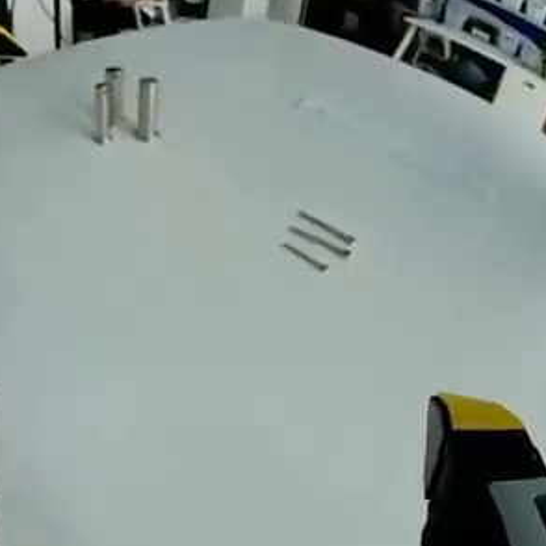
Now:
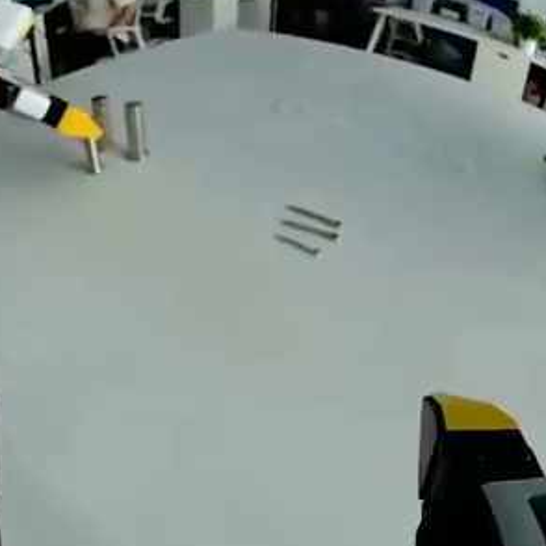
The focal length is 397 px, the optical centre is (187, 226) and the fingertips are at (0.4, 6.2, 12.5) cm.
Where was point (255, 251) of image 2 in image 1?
[263, 256]
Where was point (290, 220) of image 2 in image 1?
[301, 228]
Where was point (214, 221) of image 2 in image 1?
[221, 219]
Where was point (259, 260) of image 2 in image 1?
[266, 267]
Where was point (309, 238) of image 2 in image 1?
[319, 252]
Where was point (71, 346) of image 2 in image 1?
[57, 337]
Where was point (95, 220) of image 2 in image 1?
[99, 199]
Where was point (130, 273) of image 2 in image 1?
[127, 265]
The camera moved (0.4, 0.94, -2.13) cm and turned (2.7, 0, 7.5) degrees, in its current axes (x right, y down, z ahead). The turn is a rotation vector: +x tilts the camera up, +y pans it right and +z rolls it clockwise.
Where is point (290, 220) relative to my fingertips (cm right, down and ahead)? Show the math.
Same point in image 1: (301, 228)
Lens distortion: small
Without the rotation = (301, 228) rotated by (-2.7, 0, -7.5) degrees = (302, 232)
Parallax in x = 302 - 290 = 12 px
Pixels from centre = 302 - 187 = 115 px
Depth = (focal length * move right - pixels from centre * move ahead) / parallax = (397 * 0.4 - 115 * (-2.13)) / 12 = (158.8 - (-244.95)) / 12 = 403.75 / 12 = 33.6 cm
Right of the camera: about 9.0 cm
Down from the camera: about -0.6 cm
From the fingertips = (right, down, depth) - fingertips = (9.0, -0.6, 33.6) - (0.4, 6.2, 12.5) = (8.6, -6.8, 21.1) cm
Between the fingers? no
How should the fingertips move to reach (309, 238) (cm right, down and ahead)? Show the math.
Same point in image 1: (319, 252)
Lens distortion: too large to triangulate
Estimated depth: about 31.8 cm
Right of the camera: about 10.1 cm
Down from the camera: about 1.0 cm
From the fingertips = (right, down, depth) - fingertips = (10.1, 1.0, 31.8) - (0.4, 6.2, 12.5) = (9.7, -5.2, 19.3) cm
Between the fingers? no
